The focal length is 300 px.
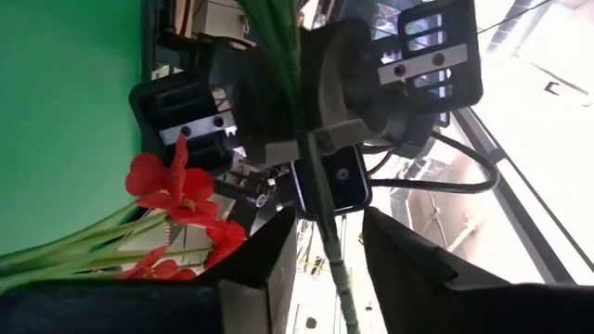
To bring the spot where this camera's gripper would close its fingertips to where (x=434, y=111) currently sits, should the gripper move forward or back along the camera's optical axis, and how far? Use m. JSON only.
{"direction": "forward", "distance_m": 0.060}

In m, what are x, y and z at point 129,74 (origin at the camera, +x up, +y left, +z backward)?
(0.152, 0.276, -0.479)

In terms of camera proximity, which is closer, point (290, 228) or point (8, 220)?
point (290, 228)

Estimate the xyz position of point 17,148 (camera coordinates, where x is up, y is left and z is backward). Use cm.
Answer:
(2.3, 32.0, -33.5)

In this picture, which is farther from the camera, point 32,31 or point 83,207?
point 83,207

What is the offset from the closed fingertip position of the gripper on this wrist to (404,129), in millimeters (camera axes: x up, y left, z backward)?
(42, -49, -66)

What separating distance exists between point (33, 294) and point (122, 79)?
521mm

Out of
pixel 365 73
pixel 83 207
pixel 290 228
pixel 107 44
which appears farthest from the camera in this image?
pixel 83 207

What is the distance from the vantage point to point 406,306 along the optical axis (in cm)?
7.3

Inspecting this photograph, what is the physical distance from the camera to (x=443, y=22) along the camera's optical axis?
0.154 m

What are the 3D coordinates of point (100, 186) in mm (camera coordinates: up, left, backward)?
(-30, 346, -514)

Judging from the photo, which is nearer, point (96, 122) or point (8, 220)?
point (8, 220)

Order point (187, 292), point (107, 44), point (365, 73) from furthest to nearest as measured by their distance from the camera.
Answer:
point (107, 44) → point (365, 73) → point (187, 292)

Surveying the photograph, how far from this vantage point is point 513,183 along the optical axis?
2100 millimetres

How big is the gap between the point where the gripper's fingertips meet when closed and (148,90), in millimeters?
129

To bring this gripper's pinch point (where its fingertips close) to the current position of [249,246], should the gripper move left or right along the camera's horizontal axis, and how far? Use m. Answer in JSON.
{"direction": "left", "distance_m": 0.023}

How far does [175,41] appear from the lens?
499 millimetres

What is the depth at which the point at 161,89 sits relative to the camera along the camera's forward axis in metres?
0.168

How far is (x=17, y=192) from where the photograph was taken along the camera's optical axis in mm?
356

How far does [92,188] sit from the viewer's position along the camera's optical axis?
49.3 cm

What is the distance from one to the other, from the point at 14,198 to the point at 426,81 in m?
0.460

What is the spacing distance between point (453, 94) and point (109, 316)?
173 mm

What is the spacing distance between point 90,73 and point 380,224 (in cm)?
45.8

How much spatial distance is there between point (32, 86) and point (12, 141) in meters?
0.064

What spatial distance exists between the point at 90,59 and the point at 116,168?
0.217 metres

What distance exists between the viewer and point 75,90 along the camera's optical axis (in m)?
0.384

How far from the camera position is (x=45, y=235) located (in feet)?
1.395
